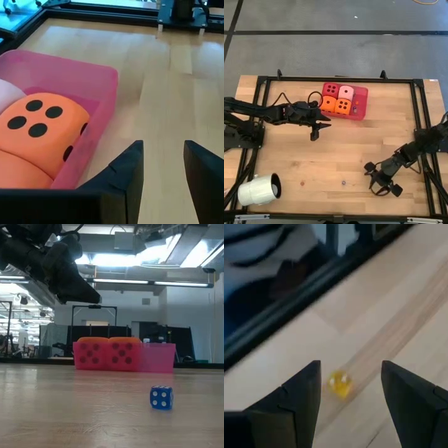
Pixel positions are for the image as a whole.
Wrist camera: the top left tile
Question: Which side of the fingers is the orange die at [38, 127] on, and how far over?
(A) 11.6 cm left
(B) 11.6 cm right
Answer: A

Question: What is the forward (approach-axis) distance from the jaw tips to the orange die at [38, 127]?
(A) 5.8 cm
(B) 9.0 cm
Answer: B

